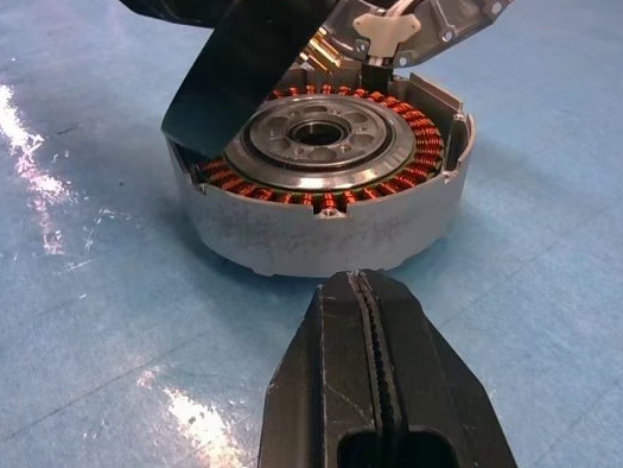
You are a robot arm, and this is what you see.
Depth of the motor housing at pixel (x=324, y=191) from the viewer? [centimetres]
12.4 cm
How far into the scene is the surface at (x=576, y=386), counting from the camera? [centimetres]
11.0 cm
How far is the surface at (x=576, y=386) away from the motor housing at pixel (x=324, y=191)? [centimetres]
7.6 cm
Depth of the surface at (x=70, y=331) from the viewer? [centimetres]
12.2 cm
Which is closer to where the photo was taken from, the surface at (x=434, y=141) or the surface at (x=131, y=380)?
the surface at (x=131, y=380)
